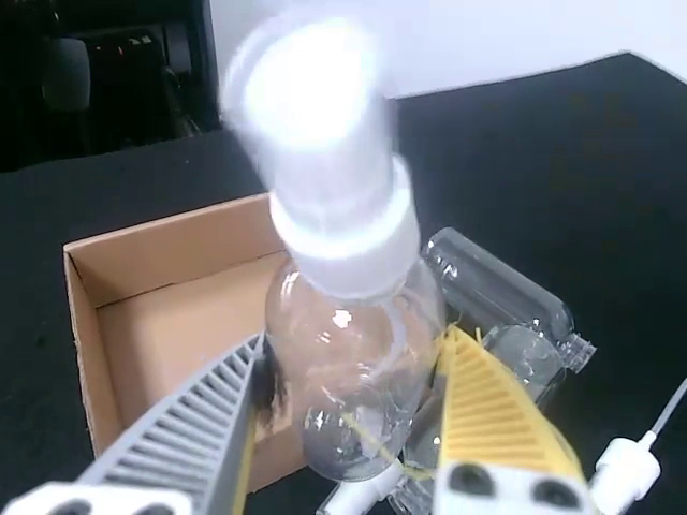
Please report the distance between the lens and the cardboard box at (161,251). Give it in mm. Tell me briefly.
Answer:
From where the picture was taken, the cardboard box at (161,251) is about 312 millimeters away.
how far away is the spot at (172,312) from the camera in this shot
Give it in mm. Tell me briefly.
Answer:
The camera sees the spot at (172,312) at a depth of 321 millimeters.
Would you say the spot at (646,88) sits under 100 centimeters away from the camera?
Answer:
Yep.
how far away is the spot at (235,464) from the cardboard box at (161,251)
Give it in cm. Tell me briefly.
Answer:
Going straight from the cardboard box at (161,251) to the spot at (235,464) covers 24.0 centimeters.
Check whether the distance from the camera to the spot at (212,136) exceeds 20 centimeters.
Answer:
Yep.
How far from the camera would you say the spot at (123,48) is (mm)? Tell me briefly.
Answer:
From where the picture was taken, the spot at (123,48) is about 1573 millimeters away.
